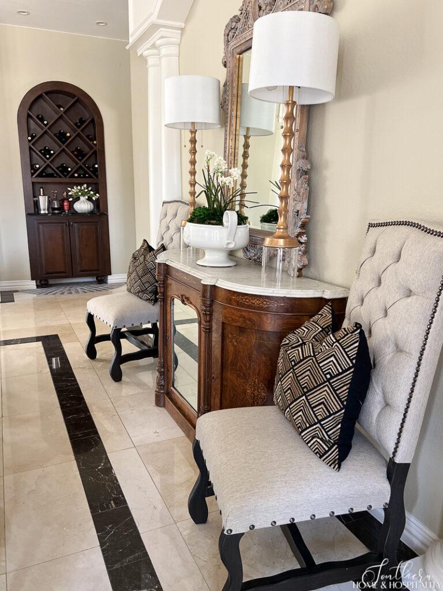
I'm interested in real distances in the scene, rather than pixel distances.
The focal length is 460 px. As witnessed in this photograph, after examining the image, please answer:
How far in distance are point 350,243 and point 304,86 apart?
694mm

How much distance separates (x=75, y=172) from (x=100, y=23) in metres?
1.86

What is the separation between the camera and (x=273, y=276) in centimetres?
227

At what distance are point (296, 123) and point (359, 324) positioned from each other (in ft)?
3.95

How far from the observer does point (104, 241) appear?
6.46 meters

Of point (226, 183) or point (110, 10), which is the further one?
point (110, 10)

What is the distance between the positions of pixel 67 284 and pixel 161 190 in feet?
9.93

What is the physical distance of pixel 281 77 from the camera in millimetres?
1806

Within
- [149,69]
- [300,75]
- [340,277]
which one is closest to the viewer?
[300,75]

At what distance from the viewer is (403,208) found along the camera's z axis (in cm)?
178

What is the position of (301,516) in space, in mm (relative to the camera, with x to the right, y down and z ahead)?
(234, 647, 1345)

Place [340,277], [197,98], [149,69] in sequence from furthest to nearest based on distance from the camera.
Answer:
[149,69], [197,98], [340,277]

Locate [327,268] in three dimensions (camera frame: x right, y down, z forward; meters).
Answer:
(0.52, -0.13, 2.22)

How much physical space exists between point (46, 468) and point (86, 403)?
728 mm

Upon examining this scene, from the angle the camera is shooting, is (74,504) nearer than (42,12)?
Yes

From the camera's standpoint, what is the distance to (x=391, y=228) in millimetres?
1626

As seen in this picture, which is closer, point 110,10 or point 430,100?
point 430,100

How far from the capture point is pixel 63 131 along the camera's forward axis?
20.2 feet

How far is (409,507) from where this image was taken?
72.4 inches

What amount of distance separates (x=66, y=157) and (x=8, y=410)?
172 inches

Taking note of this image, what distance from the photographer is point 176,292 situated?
2613mm

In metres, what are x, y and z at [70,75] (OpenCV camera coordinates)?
(-1.96, -2.86, 5.97)

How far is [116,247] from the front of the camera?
6.62m
